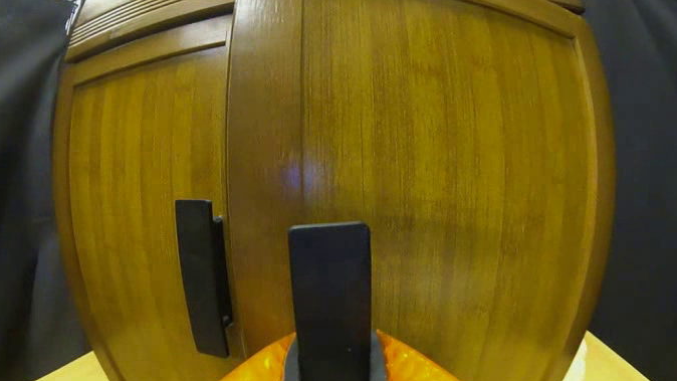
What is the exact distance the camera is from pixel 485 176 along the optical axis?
17.3 centimetres

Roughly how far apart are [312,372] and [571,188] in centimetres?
20.9

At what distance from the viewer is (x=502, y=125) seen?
0.171 m

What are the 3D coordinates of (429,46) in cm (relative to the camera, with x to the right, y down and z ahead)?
(5.1, -9.0, 15.7)

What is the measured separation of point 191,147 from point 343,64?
0.155m

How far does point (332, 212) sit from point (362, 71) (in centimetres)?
8.2

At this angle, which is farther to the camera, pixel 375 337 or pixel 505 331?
pixel 505 331

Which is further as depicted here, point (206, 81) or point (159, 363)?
point (159, 363)

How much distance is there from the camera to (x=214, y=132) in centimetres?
23.7

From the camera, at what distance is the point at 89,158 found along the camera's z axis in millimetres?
248

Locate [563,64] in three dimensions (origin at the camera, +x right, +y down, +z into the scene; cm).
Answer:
(16.4, -10.4, 17.4)

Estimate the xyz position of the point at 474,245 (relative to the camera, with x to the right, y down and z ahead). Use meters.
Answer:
(0.081, 0.036, 0.175)

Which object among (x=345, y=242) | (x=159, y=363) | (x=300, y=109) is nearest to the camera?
(x=345, y=242)

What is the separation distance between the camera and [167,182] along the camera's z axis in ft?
0.802

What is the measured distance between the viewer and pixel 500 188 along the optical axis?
6.91 inches

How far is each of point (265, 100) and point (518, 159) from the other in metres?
0.152

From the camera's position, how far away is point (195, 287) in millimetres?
226

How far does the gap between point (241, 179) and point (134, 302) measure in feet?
0.789

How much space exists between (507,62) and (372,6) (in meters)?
0.092

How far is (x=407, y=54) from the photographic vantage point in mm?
155

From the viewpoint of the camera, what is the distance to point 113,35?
23.1cm

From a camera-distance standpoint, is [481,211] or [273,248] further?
[481,211]

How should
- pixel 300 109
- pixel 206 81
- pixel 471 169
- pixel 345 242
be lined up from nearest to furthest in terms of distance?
pixel 345 242, pixel 300 109, pixel 471 169, pixel 206 81
